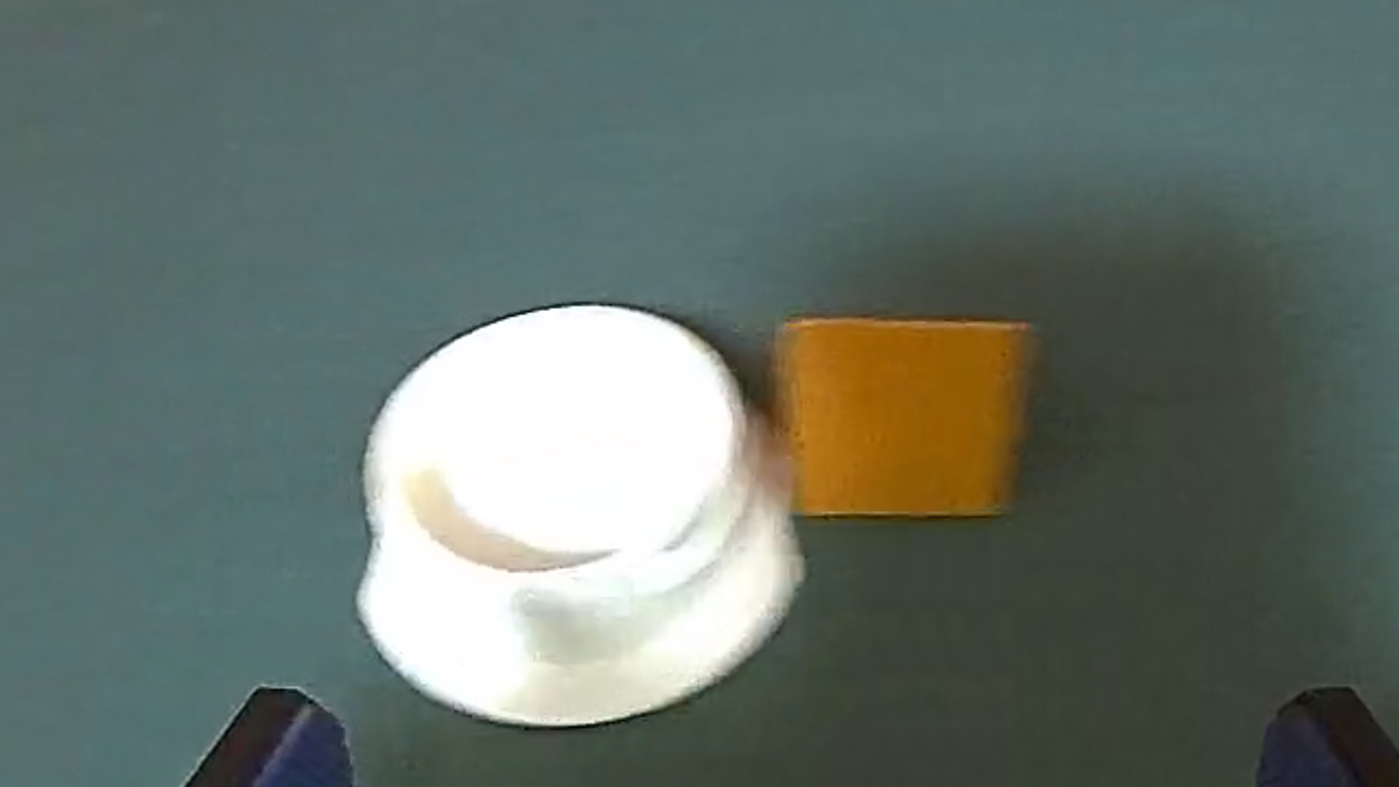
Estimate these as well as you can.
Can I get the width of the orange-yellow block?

roughly 1.3 inches

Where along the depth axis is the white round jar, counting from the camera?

roughly 6.7 inches

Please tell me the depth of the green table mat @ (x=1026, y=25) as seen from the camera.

roughly 11.7 inches

